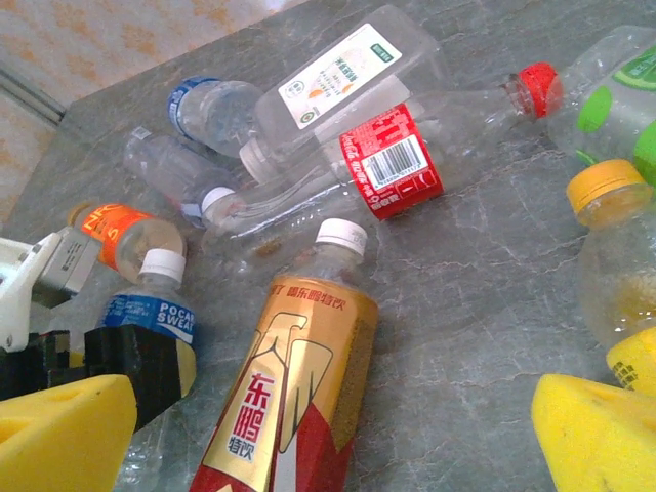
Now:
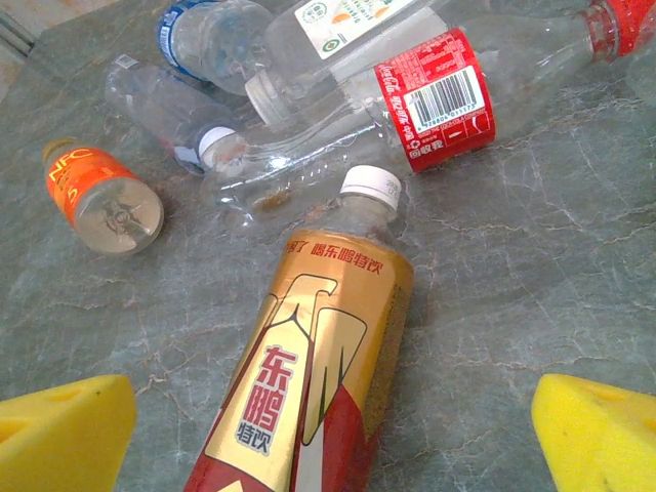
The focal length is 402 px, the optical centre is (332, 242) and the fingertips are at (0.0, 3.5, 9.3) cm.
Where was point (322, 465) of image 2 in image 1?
[296, 470]
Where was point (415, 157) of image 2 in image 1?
[377, 209]
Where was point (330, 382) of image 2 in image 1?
[302, 401]
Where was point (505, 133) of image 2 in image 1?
[455, 184]
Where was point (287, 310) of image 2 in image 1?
[268, 342]
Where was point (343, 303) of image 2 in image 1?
[312, 335]
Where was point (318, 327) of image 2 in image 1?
[291, 355]
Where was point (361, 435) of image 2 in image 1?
[331, 445]
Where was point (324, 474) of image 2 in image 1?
[297, 476]
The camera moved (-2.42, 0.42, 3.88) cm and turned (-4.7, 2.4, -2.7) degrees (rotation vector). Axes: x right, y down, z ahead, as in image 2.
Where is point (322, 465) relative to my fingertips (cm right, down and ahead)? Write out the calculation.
In image 1: (296, 470)
Lens distortion: small
Without the rotation = (296, 470) rotated by (4.7, -2.4, 2.7) degrees = (271, 427)
Parallax in x = 271 − 322 = -51 px
Pixels from centre = 271 − 332 = -61 px
Depth = (focal length × move right − pixels from centre × move ahead) ÷ parallax = (402 × (-2.42) − (-61) × 3.88) ÷ (-51) = (-972.84 − (-236.68)) ÷ (-51) = -736.16 ÷ (-51) = 14.4 cm
Right of the camera = (x − centre x) × depth ÷ focal length = (322 − 332) × 14.4 ÷ 402 = -0.4 cm
Down from the camera = (y − centre y) × depth ÷ focal length = (465 − 242) × 14.4 ÷ 402 = 8.0 cm
From the fingertips = (right, down, depth) − fingertips = (-0.4, 8.0, 14.4) − (0.0, 3.5, 9.3) = (-0.4, 4.5, 5.1) cm
Is that point where the fingertips would close? no
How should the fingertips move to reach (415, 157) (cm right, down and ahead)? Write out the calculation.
In image 1: (377, 209)
Lens distortion: small
Without the rotation = (377, 209) rotated by (4.7, -2.4, 2.7) degrees = (363, 177)
Parallax in x = 363 − 415 = -52 px
Pixels from centre = 363 − 332 = 31 px
Depth = (focal length × move right − pixels from centre × move ahead) ÷ parallax = (402 × (-2.42) − 31 × 3.88) ÷ (-52) = (-972.84 − 120.28) ÷ (-52) = -1093.12 ÷ (-52) = 21.0 cm
Right of the camera = (x − centre x) × depth ÷ focal length = (415 − 332) × 21.0 ÷ 402 = 4.3 cm
Down from the camera = (y − centre y) × depth ÷ focal length = (157 − 242) × 21.0 ÷ 402 = -4.4 cm
From the fingertips = (right, down, depth) − fingertips = (4.3, -4.4, 21.0) − (0.0, 3.5, 9.3) = (4.3, -7.9, 11.7) cm
Is that point where the fingertips would close? no
